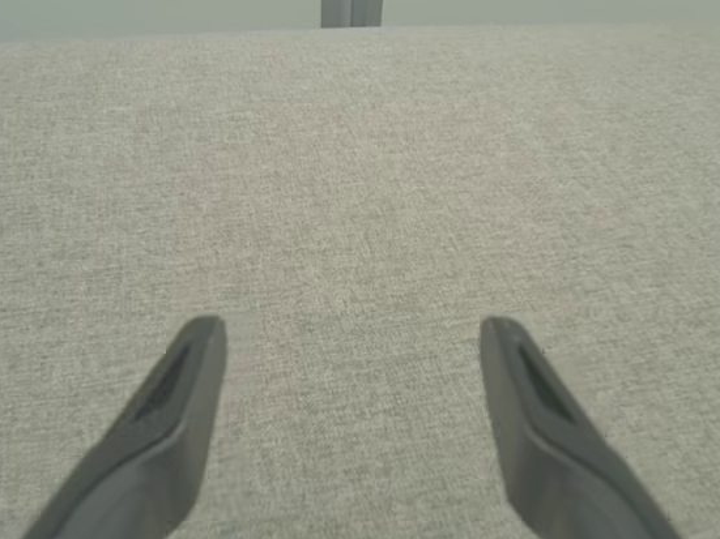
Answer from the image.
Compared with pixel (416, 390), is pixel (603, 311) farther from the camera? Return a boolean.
True
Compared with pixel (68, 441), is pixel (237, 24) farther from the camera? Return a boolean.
True
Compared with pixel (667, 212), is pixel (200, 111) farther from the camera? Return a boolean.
True
